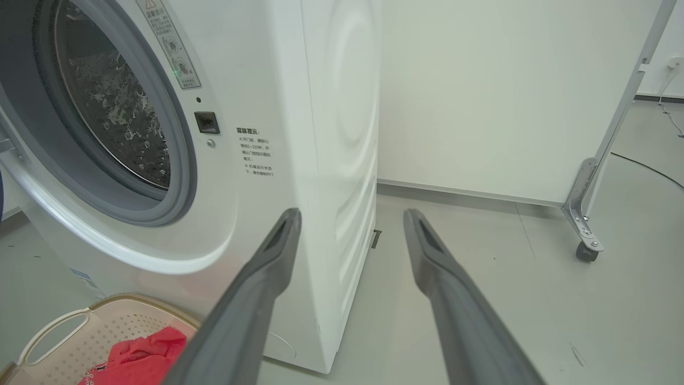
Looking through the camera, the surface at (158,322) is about 487 millimeters away.
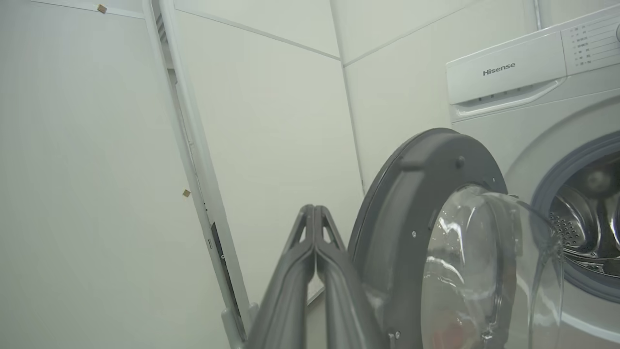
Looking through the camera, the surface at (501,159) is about 474 millimeters away.
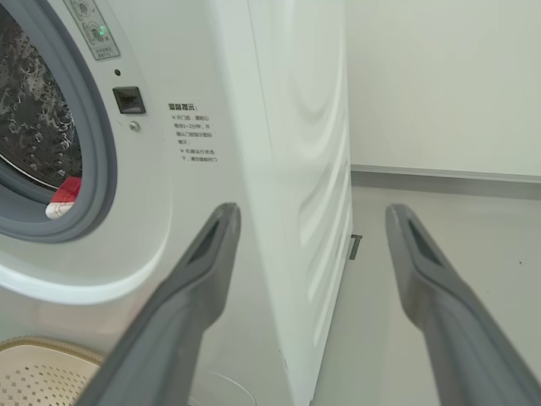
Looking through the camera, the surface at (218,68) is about 244 millimeters away.
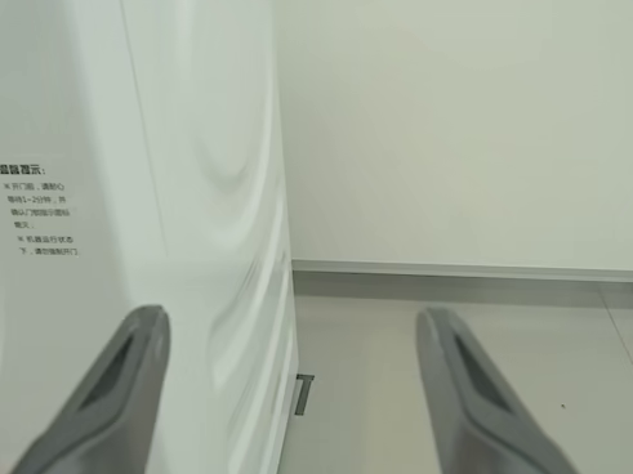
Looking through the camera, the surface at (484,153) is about 903 millimeters away.
